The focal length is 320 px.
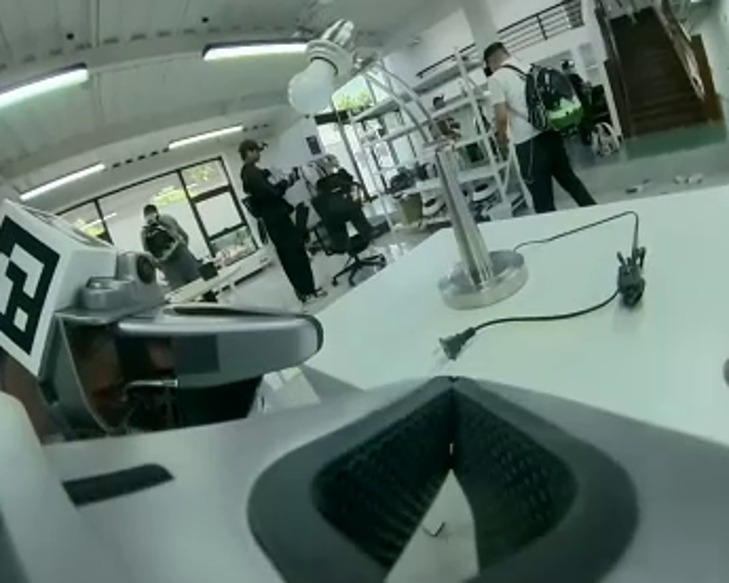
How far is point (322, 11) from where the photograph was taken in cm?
264.5

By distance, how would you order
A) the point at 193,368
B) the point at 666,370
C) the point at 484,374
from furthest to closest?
the point at 484,374
the point at 666,370
the point at 193,368

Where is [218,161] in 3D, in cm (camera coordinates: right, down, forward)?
(-282.7, -228.5, 564.1)

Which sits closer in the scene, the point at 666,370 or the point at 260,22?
the point at 666,370

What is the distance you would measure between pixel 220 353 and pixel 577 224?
24.87 inches

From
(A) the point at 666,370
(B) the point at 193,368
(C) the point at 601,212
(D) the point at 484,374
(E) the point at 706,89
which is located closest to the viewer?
(B) the point at 193,368

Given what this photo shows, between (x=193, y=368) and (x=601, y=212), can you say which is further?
(x=601, y=212)

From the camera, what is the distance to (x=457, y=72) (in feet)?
9.622

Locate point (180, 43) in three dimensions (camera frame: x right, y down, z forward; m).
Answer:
(-1.830, -2.091, 2.288)

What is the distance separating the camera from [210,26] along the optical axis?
232.1 cm

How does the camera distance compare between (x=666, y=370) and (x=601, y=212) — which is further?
(x=601, y=212)

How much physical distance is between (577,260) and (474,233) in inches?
6.82

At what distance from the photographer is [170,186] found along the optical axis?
5.492 meters

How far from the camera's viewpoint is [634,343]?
0.239 meters

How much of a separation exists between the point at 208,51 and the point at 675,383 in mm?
3328

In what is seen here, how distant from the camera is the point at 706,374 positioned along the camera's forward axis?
165 millimetres

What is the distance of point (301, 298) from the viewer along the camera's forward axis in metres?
3.679

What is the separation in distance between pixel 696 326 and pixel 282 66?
4.970m

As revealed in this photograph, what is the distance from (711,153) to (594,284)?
3.944 meters

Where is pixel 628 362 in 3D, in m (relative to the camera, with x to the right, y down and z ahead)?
(0.231, 0.077, 0.227)

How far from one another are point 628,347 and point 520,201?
3.677 m

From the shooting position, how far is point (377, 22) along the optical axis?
10.297ft

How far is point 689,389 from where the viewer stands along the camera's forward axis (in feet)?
0.550
